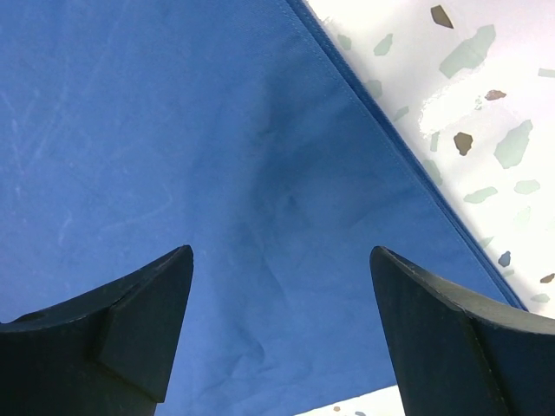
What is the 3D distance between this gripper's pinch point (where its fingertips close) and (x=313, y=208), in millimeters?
59

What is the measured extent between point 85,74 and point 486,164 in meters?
0.226

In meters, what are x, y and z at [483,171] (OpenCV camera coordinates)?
(0.105, -0.022, 0.178)

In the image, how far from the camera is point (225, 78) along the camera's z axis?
0.176 metres

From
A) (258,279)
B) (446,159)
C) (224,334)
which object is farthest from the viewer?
(224,334)

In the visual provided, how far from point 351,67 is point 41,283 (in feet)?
1.019

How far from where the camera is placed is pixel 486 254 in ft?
0.651

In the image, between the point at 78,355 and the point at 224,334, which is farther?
the point at 224,334

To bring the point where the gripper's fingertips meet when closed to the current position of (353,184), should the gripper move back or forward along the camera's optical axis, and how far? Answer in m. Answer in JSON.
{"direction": "forward", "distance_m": 0.040}

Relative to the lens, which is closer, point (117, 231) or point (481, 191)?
point (481, 191)

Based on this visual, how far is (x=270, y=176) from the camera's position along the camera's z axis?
7.69 inches

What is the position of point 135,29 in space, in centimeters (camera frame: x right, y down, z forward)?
(-7.7, -9.6, 17.5)

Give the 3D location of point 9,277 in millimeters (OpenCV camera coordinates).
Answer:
(-248, 58, 304)

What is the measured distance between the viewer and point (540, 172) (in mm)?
173

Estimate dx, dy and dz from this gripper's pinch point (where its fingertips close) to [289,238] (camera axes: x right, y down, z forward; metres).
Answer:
(0.004, -0.002, 0.066)

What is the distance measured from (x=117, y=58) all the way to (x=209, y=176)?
0.081 metres

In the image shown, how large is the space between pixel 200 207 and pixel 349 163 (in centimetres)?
9.8

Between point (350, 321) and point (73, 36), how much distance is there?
244 mm

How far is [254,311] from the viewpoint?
0.253 m

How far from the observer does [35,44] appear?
0.190 m

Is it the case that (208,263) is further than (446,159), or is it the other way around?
(208,263)

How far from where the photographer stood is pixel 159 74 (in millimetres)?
184

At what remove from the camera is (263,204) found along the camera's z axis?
0.674 ft

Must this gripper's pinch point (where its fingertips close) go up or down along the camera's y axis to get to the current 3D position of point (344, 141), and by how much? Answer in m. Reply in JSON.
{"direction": "up", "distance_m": 0.055}

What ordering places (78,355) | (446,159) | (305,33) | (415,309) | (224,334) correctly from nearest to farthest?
(78,355), (415,309), (305,33), (446,159), (224,334)

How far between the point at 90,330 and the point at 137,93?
0.159 metres

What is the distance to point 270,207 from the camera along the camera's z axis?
0.206 metres
